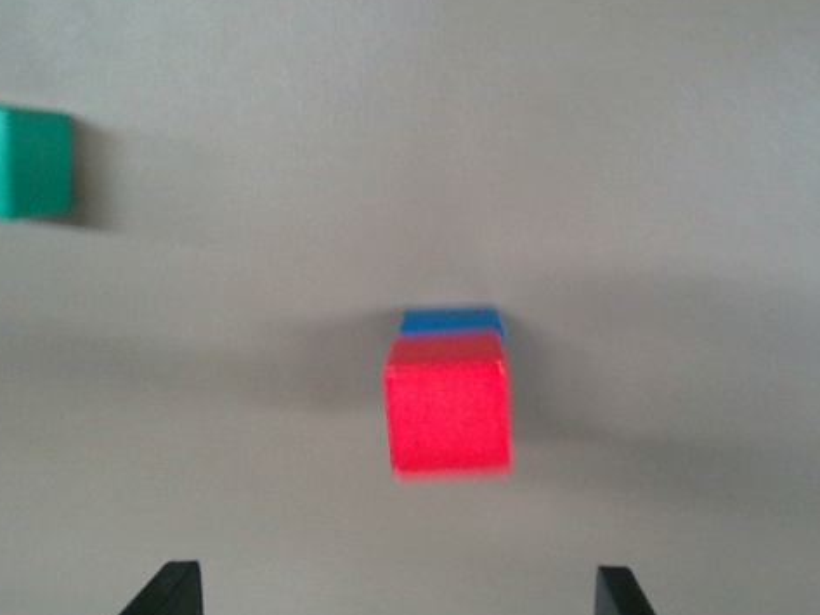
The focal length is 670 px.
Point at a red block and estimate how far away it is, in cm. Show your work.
Location: (449, 413)
Endpoints: (443, 337), (451, 472)
Span in pixels = √((451 - 443)² + (472 - 337)²) = 135 px
Real span ≈ 5.9 cm
Distance = focal length × real span / span in pixels = 670 × 5.9 / 135 = 29.3 cm
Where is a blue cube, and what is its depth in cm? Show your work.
Location: (453, 321)
Endpoints: (403, 318), (502, 325)
Span in pixels = √((502 - 403)² + (325 - 318)²) = 99 px
Real span ≈ 5.3 cm
Distance = focal length × real span / span in pixels = 670 × 5.3 / 99 = 35.9 cm
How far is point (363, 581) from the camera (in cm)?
40.5
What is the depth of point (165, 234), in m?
0.35
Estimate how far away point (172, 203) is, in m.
0.35
